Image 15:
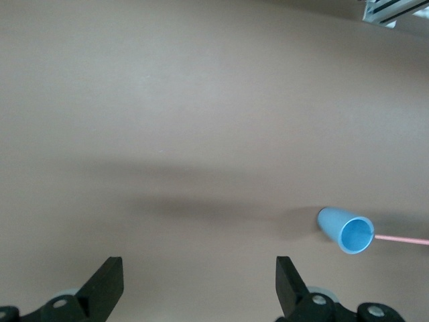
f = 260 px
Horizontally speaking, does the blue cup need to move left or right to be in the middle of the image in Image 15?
left
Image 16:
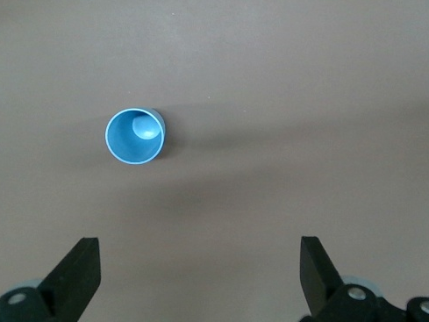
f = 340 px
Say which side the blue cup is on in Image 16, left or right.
left
